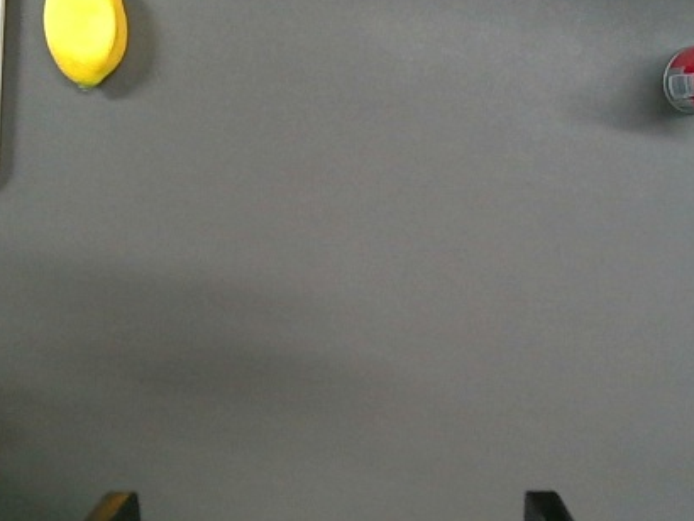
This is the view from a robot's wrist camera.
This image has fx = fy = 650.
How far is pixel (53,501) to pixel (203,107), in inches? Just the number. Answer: 15.6
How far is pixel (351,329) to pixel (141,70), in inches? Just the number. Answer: 10.9
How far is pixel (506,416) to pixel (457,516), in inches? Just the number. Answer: 4.3
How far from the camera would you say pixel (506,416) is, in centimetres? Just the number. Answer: 58.4
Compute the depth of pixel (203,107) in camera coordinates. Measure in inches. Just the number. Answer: 21.2
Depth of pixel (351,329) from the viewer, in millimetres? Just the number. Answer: 572
